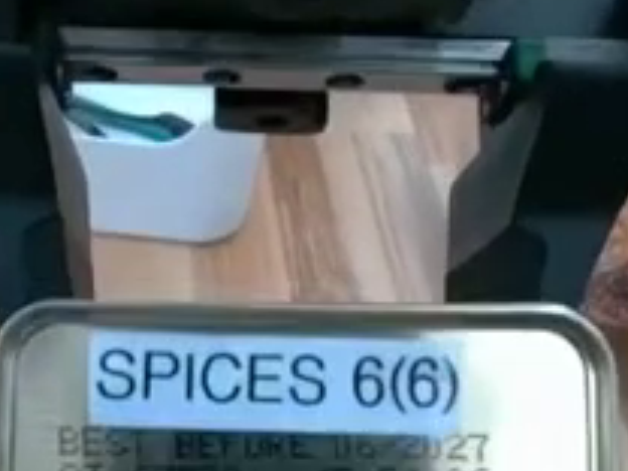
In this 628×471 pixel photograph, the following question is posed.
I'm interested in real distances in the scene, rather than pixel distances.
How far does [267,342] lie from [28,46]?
6.5 centimetres

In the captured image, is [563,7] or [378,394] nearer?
[378,394]

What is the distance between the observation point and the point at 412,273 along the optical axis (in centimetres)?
46.6

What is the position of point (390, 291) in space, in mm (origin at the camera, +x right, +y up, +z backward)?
(34, -26, -454)

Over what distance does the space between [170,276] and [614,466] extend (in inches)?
14.21

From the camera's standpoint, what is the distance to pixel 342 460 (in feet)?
0.29

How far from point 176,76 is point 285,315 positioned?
8.0 centimetres

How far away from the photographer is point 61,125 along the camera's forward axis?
0.493ft

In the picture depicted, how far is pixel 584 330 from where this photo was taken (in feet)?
0.31

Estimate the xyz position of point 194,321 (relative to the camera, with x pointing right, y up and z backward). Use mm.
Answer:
(-11, -8, -92)

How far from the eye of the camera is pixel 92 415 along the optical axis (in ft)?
0.29

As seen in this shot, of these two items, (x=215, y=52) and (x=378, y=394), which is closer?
(x=378, y=394)

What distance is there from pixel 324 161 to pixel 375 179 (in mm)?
29

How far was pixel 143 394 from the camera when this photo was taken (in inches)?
3.53

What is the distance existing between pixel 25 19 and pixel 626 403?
347 mm

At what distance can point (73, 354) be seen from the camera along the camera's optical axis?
9.0 centimetres

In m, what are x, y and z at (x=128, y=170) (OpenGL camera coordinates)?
(-0.081, 0.028, -0.423)

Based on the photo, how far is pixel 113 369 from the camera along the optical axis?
90mm

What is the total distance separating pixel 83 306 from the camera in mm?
91

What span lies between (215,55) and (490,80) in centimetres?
4.5

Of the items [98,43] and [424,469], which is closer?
[424,469]
